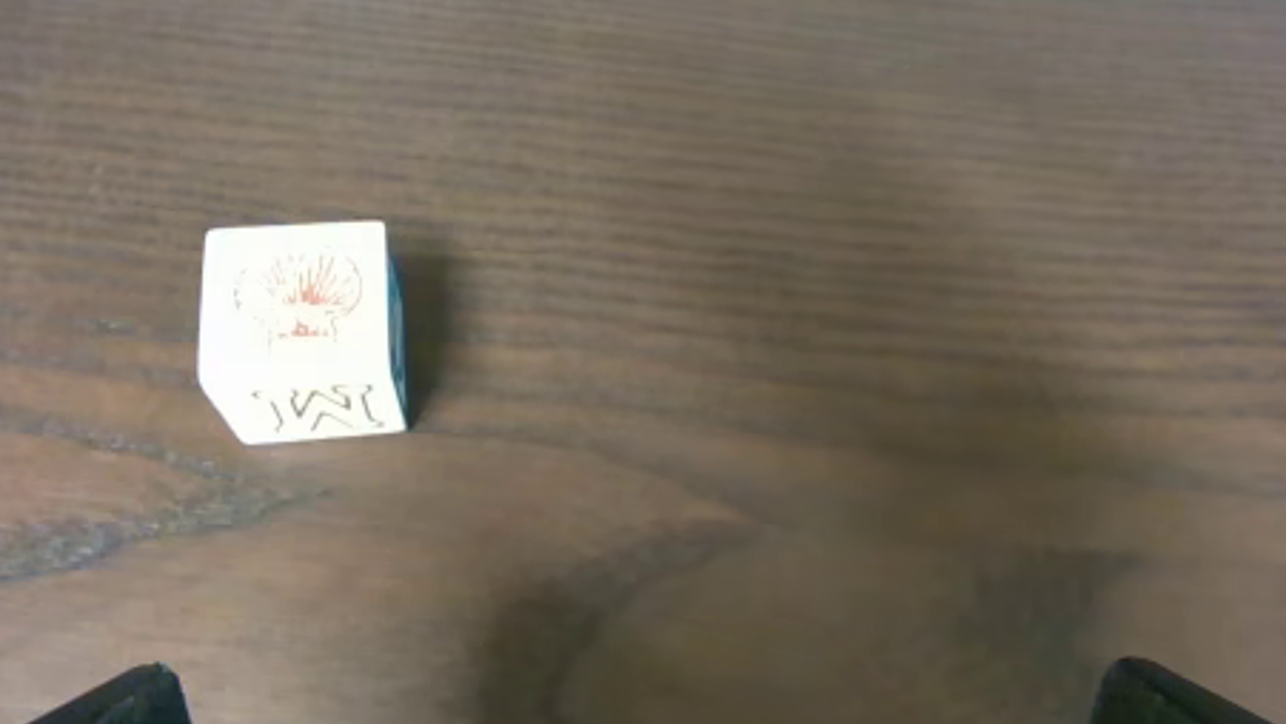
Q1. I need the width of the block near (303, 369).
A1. 3.2 centimeters wide.

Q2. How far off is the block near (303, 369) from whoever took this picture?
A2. Somewhere near 15.0 centimeters.

